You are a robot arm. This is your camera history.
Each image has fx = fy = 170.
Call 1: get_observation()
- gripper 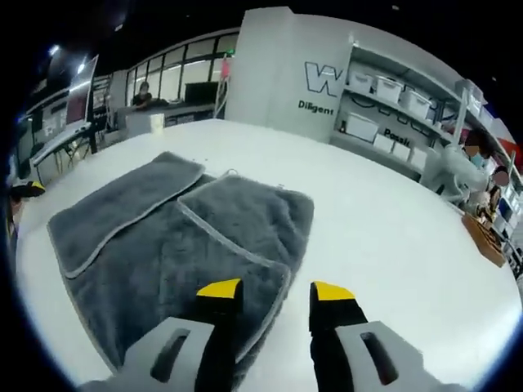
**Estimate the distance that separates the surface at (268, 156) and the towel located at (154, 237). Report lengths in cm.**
roughly 37.9 centimetres

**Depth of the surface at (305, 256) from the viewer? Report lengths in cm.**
The depth is 20.3 centimetres.

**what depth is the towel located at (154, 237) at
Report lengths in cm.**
17.8 centimetres or so.

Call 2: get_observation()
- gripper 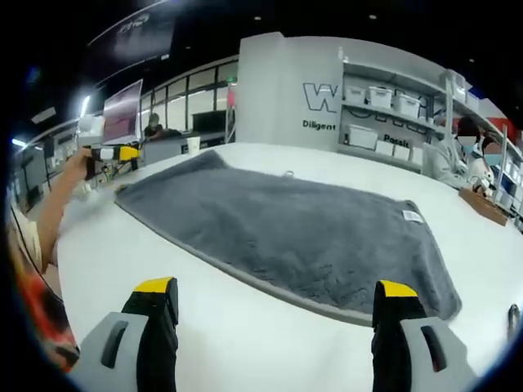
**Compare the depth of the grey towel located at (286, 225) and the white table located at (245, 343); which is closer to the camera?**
The white table, it seems.

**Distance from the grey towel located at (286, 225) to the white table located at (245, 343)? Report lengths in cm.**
I'd say 17.5 centimetres.

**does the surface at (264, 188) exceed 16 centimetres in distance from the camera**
yes

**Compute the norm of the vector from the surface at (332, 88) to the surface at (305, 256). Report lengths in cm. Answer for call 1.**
Close to 252.1 centimetres.

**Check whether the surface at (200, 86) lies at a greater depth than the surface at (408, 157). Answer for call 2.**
yes

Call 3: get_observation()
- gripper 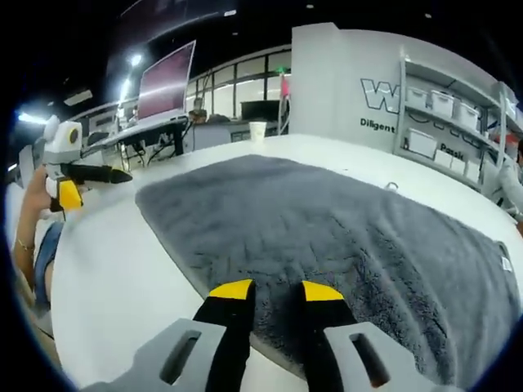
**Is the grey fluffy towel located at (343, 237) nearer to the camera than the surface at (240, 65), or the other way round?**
The grey fluffy towel located at (343, 237), by the look of it.

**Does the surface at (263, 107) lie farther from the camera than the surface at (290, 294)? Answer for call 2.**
yes

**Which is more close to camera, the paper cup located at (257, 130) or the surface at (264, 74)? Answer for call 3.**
the paper cup located at (257, 130)

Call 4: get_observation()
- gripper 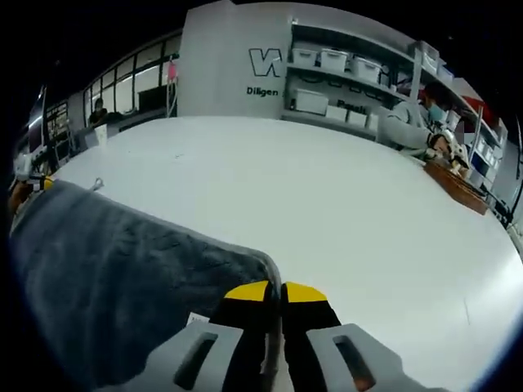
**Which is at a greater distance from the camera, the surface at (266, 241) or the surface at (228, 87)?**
I think the surface at (228, 87).

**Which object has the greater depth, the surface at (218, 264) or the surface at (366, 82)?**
It would be the surface at (366, 82).

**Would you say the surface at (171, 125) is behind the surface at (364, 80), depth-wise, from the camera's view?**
no

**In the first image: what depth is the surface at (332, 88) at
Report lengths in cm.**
Close to 190.5 centimetres.

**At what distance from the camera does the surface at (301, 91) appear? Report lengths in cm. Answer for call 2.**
Approximately 227.2 centimetres.

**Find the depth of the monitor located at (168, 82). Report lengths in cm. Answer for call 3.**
It's roughly 35.7 centimetres from the lens.

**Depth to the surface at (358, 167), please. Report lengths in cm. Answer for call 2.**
Somewhere near 66.8 centimetres.

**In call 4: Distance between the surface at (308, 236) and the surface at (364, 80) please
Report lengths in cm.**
Best guess: 197.0 centimetres.

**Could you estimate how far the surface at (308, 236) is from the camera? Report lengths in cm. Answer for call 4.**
It's roughly 17.0 centimetres from the lens.

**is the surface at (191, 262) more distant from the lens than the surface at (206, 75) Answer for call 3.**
no

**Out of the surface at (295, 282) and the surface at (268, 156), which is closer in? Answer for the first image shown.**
The closer one is the surface at (295, 282).

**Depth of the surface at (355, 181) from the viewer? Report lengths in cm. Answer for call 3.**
About 30.7 centimetres from the camera.

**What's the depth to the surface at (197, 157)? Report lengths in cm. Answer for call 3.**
About 48.4 centimetres.

